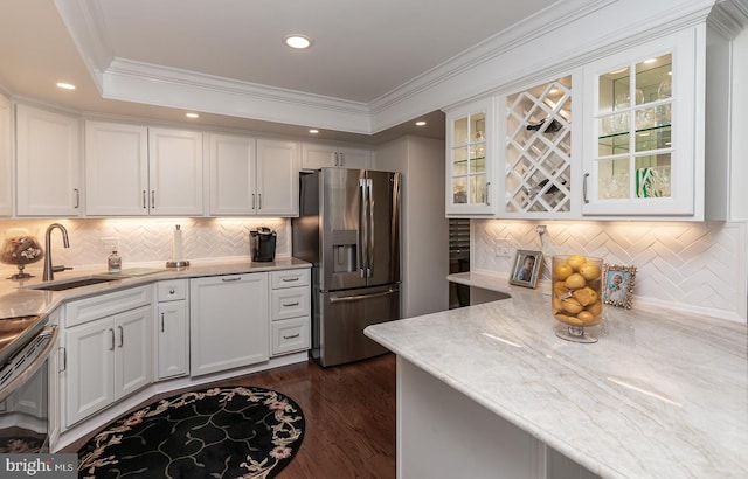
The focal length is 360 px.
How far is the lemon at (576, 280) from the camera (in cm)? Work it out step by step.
Opposite edges: (564, 281), (586, 281)
Real size ≈ 8.2 cm
Apparent size = 586 − 564 = 22 px
Depth = focal length × real size ÷ apparent size = 360 × 8.2 ÷ 22 = 134.2 cm
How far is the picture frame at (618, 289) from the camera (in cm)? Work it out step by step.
Opposite edges: (620, 265), (620, 307)
Real size ≈ 22.9 cm
Apparent size = 307 − 265 = 42 px
Depth = focal length × real size ÷ apparent size = 360 × 22.9 ÷ 42 = 196.3 cm
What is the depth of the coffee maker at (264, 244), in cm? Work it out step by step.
Opposite edges: (263, 226), (263, 262)
Real size ≈ 35.6 cm
Apparent size = 262 − 226 = 36 px
Depth = focal length × real size ÷ apparent size = 360 × 35.6 ÷ 36 = 356.0 cm
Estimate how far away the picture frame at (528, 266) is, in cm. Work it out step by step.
Opposite edges: (530, 250), (522, 287)
Real size ≈ 25.7 cm
Apparent size = √((530 − 522)² + (287 − 250)²) = 38 px
Depth = focal length × real size ÷ apparent size = 360 × 25.7 ÷ 38 = 243.5 cm
